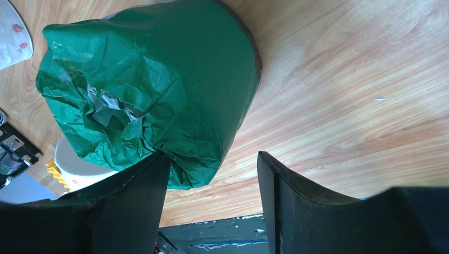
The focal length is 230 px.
> Determine the left-right offset of the green-wrapped paper towel roll from the fingertips. (Unit: inches) Tell me briefly.
From here, 1.1 in left.
